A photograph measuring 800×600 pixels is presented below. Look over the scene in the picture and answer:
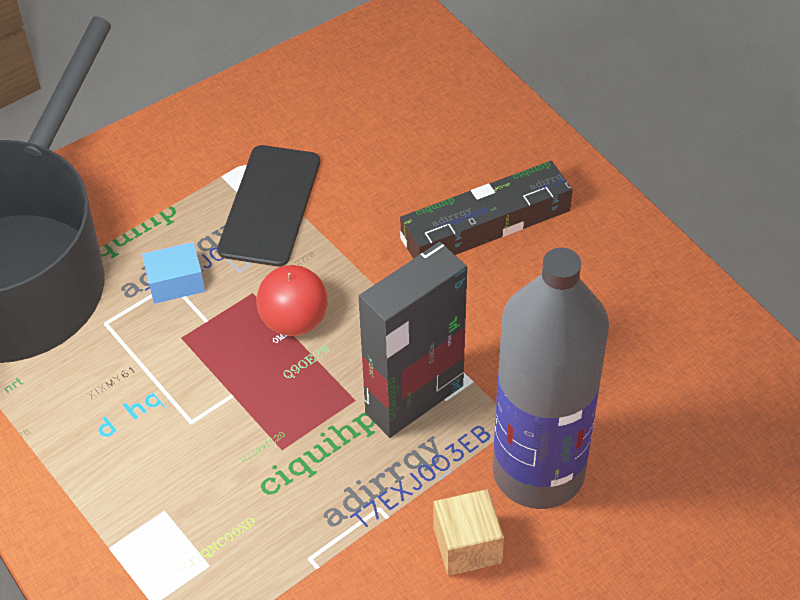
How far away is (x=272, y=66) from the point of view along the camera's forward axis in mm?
1773

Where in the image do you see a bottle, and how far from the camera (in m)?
(548, 384), 1.250 m

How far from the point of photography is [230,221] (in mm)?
1619

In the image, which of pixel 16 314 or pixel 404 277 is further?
pixel 16 314

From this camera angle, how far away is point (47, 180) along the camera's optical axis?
5.180ft

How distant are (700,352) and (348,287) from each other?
0.363 m

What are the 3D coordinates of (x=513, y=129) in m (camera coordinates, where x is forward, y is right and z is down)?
(1.706, 0.127, -0.191)

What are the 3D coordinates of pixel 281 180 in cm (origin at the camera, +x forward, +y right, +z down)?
(165.3, -12.9, -13.0)

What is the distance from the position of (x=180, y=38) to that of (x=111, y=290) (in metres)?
1.415

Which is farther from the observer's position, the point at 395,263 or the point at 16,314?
the point at 395,263

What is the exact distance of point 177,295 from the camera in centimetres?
156.4

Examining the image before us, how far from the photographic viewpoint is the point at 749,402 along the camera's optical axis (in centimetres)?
148.1

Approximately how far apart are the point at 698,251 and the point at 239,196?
19.35 inches

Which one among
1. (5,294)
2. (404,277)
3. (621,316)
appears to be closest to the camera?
(404,277)

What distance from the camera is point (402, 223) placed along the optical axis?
5.198ft

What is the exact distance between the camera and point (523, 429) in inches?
51.79

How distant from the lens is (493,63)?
1.771m

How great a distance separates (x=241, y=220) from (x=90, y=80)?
1.320 m

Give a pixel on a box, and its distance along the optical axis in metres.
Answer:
(488,211), 1.585 metres
